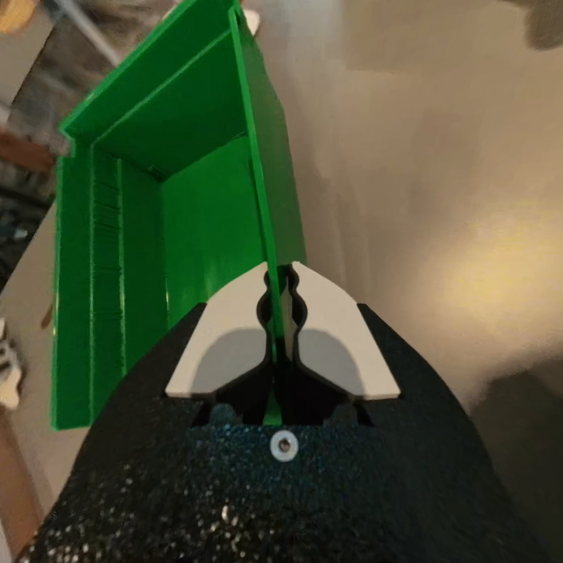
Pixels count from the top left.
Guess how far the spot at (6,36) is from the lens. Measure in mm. 2157 millimeters
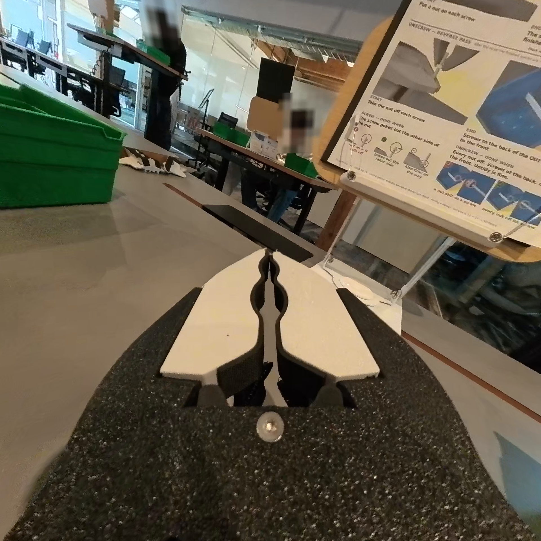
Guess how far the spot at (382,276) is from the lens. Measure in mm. 2819 millimeters
